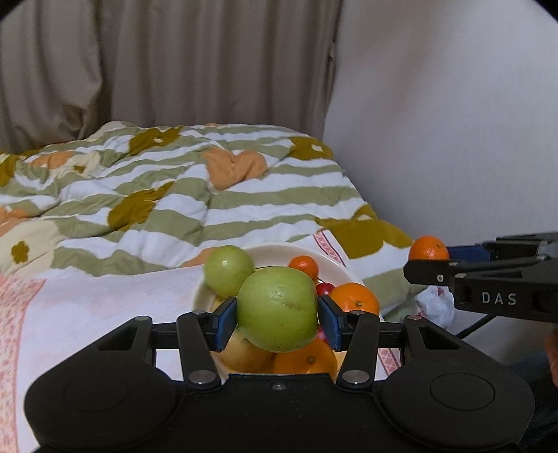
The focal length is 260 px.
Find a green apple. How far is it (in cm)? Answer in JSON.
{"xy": [278, 305], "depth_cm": 12.7}
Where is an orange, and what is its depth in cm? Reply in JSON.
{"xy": [351, 296], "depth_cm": 24.5}
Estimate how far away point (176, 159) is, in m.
0.83
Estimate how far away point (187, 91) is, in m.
1.06
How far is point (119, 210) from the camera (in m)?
0.61
